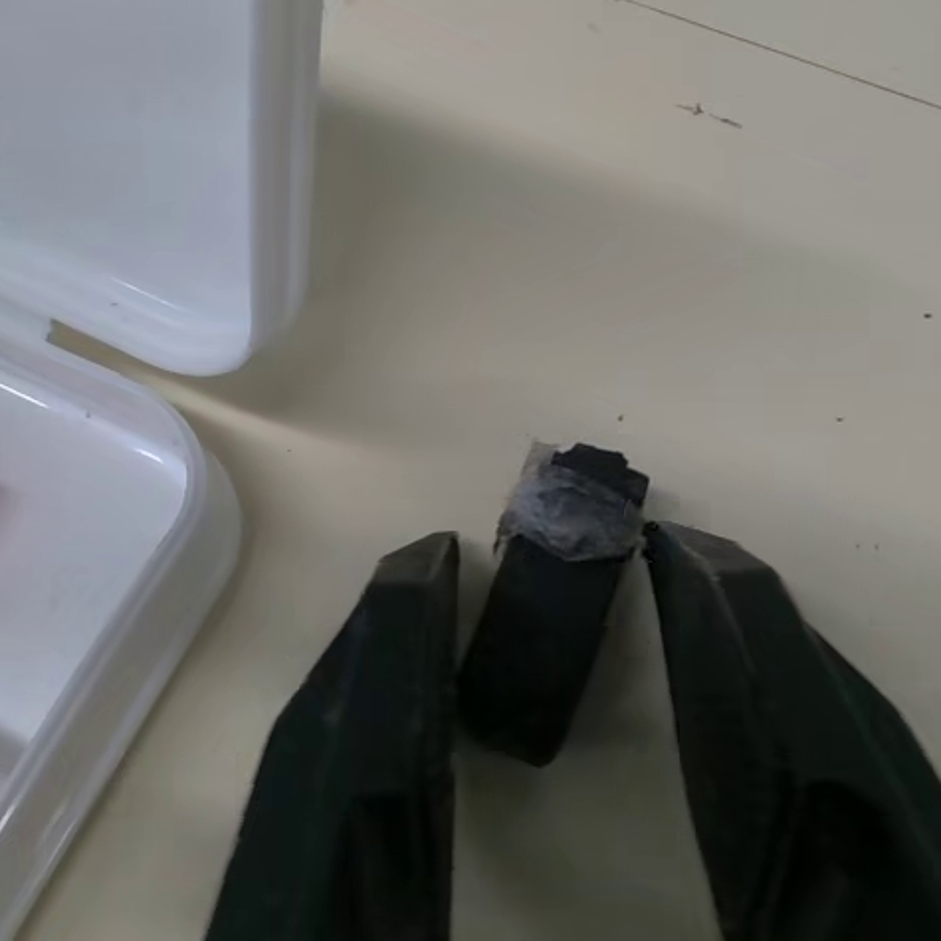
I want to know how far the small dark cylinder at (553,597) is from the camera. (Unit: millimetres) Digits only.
96
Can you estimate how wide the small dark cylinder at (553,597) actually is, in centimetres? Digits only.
1.5
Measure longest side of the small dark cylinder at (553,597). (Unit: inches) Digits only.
1.6
